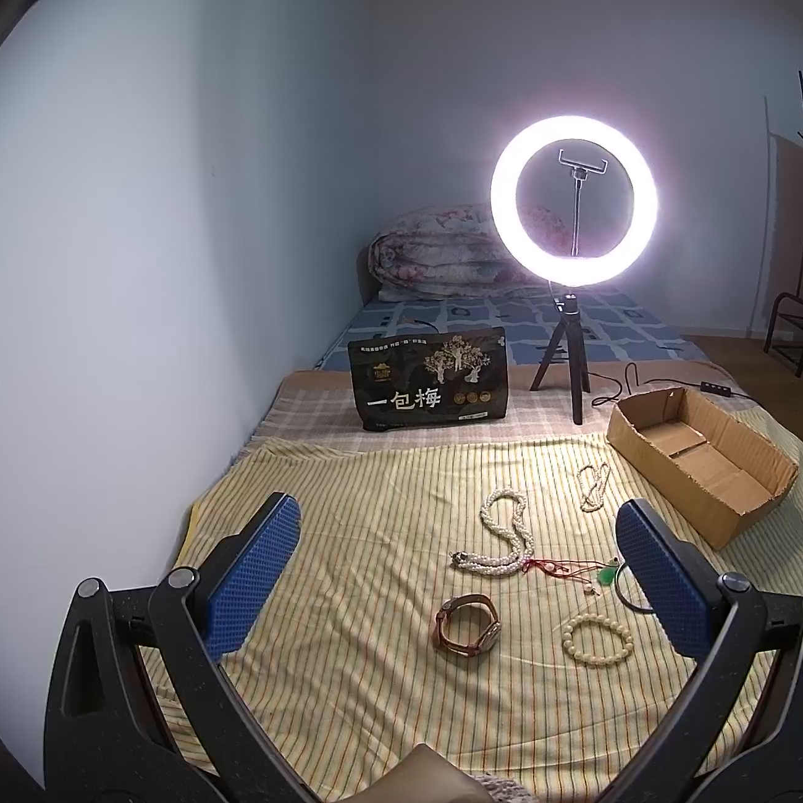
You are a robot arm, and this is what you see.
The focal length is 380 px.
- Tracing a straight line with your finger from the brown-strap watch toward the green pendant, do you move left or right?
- right
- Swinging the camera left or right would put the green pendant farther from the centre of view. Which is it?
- left
